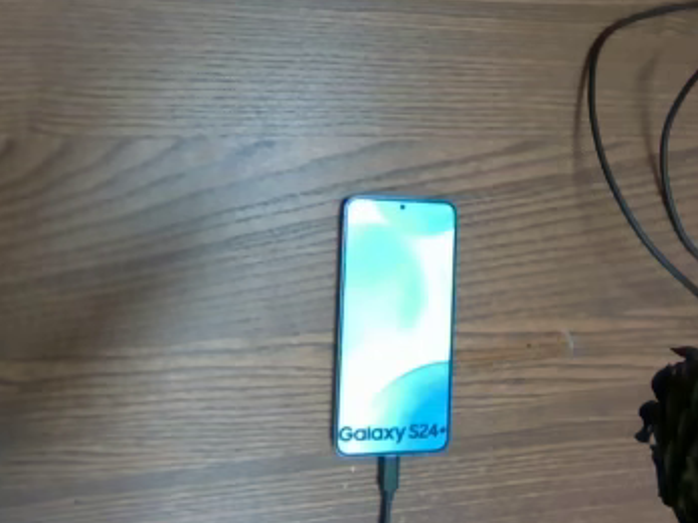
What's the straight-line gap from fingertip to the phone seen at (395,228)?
0.318m
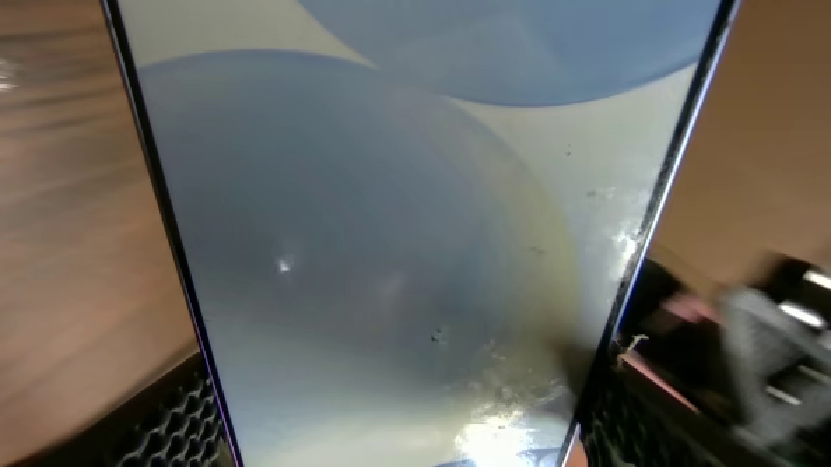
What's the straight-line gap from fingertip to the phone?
0.057m
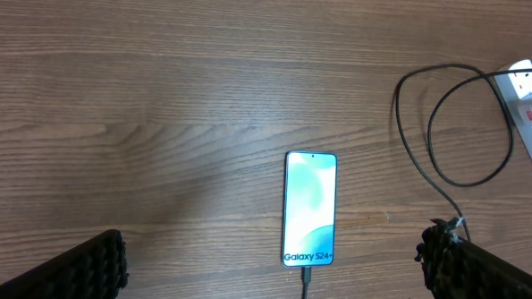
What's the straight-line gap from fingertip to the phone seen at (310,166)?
0.318m
